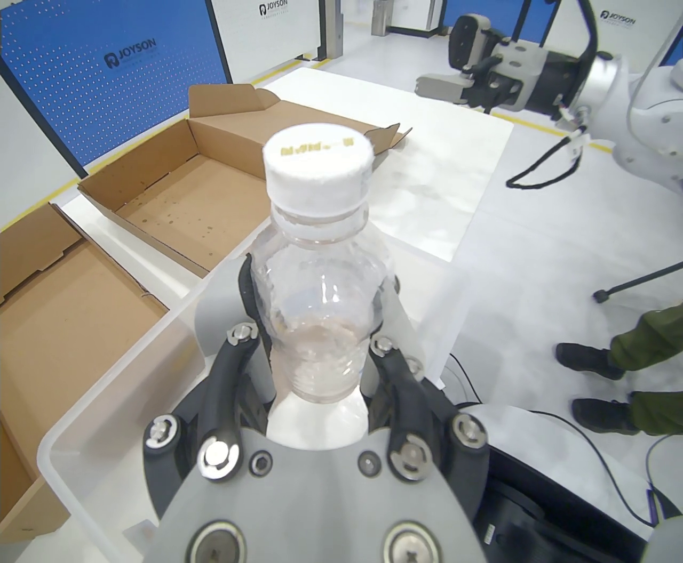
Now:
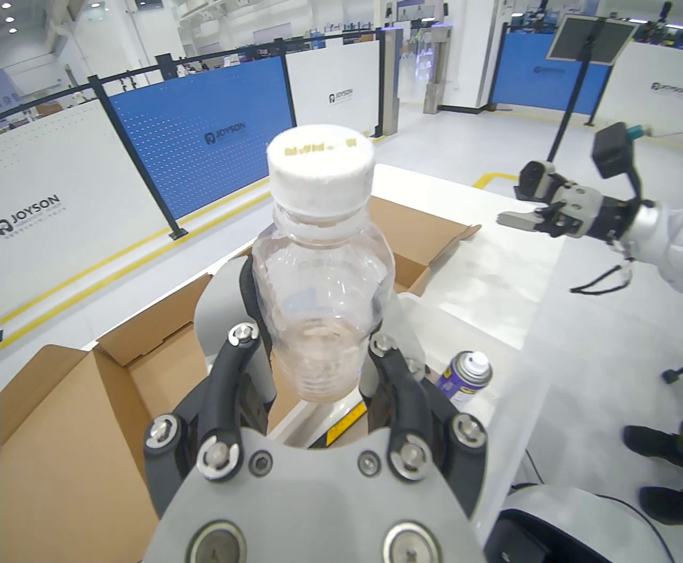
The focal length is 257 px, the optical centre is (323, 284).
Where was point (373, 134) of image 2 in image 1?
[316, 57]
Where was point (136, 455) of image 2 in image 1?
out of view
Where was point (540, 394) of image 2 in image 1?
[461, 309]
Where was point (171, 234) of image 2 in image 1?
[79, 184]
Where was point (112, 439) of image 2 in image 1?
out of view
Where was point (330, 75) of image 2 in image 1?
out of view
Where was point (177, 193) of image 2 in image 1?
[80, 134]
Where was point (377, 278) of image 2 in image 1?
moved
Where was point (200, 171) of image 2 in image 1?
[105, 103]
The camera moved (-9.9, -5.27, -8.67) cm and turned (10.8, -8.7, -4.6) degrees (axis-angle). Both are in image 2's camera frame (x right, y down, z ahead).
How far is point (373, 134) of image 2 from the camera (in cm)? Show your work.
Match in image 1: (316, 57)
Lens distortion: too large to triangulate
Depth: about 358.9 cm
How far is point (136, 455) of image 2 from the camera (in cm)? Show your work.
Match in image 1: out of view, so can't triangulate
Depth: about 28.5 cm
